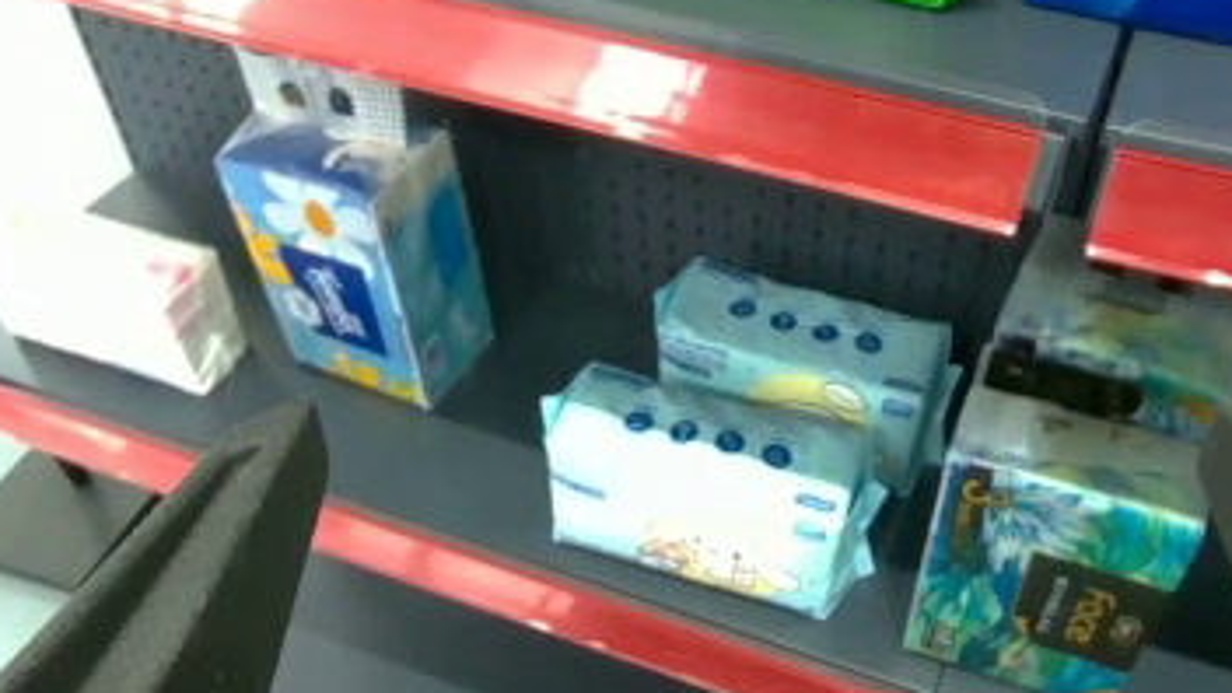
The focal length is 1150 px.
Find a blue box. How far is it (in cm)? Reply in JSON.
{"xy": [348, 204], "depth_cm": 72.9}
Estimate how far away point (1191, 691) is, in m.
0.71
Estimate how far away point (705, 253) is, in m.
0.87
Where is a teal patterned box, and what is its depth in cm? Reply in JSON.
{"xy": [1072, 505], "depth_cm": 57.6}
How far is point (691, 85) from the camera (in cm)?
44.3
